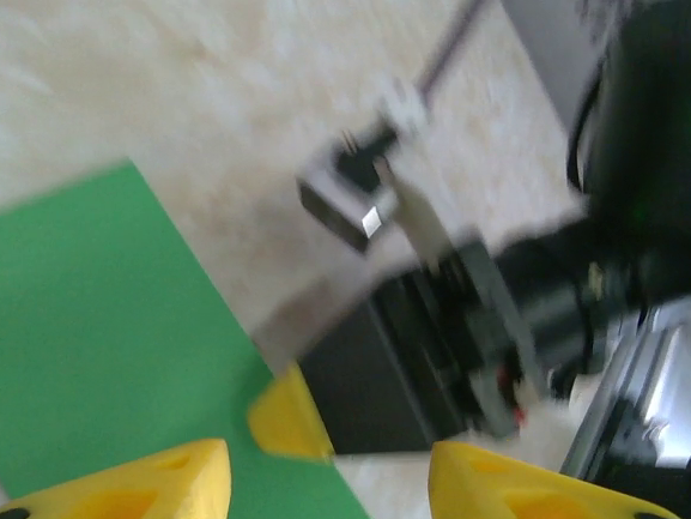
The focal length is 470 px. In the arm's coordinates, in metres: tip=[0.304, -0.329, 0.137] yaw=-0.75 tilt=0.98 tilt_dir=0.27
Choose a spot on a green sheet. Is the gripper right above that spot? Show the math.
Green sheet: at (101, 354)
Where the gripper would land: (141, 458)
Offset right in the image ≈ -0.021 m
Offset up in the image ≈ 0.038 m
Image right, in the arm's axes = (cos(yaw), sin(yaw)) = (cos(-0.75), sin(-0.75)) = (0.732, -0.682)
Image up, in the arm's axes = (-sin(yaw), cos(yaw)) = (0.682, 0.732)
Move = offset right × image right + offset up × image up = -0.021 × (0.732, -0.682) + 0.038 × (0.682, 0.732) = (0.011, 0.042) m
New position = tip + move = (0.304, -0.329) + (0.011, 0.042) = (0.315, -0.287) m
Length of the move = √(0.011² + 0.042²) = 0.043 m
Lined up (within 0.02 m)? 0.043 ≥ 0.02, so no
